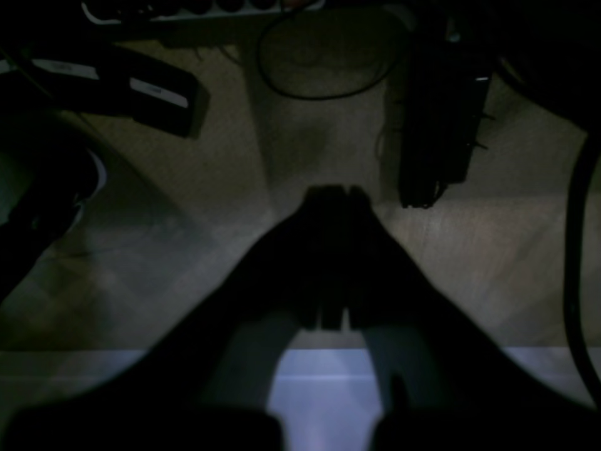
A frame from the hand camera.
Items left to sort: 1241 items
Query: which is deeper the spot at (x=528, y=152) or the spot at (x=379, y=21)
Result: The spot at (x=528, y=152)
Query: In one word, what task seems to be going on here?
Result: Unclear
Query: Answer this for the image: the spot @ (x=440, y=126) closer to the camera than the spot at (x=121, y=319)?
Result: Yes
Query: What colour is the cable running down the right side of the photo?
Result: Black
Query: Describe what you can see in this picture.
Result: A dim view shows a dark gripper-like shape in front of a brownish surface, with black objects and cables around the edges and a paler strip along the bottom.
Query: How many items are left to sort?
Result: 1241 items
